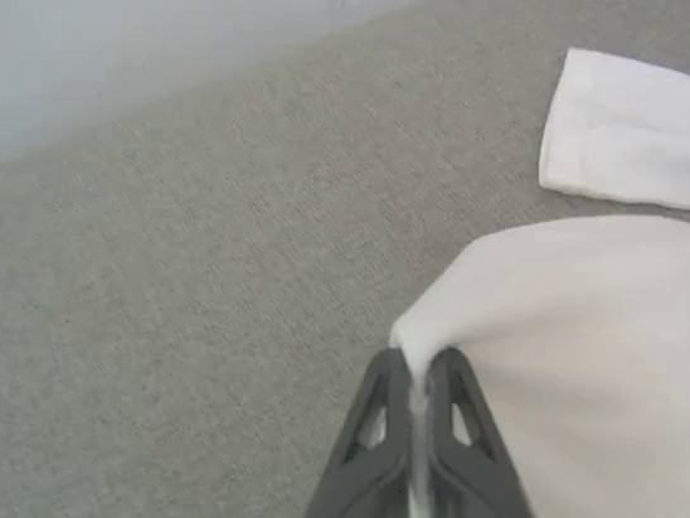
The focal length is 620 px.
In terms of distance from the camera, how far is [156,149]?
30.1cm

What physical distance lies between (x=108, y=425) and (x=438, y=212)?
144 millimetres

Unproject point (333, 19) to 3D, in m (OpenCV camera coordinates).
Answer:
(-0.009, -0.174, 0.462)

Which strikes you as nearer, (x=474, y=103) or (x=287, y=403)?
(x=287, y=403)

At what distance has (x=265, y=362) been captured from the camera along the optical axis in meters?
0.22

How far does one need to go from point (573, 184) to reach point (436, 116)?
7.6 cm

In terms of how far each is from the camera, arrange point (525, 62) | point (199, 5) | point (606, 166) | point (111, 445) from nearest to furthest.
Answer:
1. point (111, 445)
2. point (606, 166)
3. point (525, 62)
4. point (199, 5)

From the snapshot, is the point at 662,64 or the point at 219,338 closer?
the point at 219,338

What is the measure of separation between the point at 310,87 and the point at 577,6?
16.6 centimetres

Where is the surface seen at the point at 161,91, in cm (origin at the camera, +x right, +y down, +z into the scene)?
(-12.4, -11.4, 44.9)

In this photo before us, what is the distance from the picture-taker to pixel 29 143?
43.6 cm

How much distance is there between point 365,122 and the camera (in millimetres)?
298

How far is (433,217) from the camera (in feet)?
0.84

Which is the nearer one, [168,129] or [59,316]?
[59,316]

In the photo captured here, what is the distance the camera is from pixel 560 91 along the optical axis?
0.29m

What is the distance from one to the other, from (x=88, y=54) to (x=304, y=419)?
30.0 cm

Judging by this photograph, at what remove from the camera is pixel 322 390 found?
0.21 meters

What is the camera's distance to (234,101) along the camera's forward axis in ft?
1.05

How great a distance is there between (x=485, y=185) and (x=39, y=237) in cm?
18.6

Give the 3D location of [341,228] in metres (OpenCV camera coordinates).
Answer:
(-0.001, -0.012, 0.258)

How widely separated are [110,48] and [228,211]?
0.20 metres

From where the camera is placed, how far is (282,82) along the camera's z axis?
325 mm

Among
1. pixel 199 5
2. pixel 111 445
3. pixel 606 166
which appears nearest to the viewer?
pixel 111 445
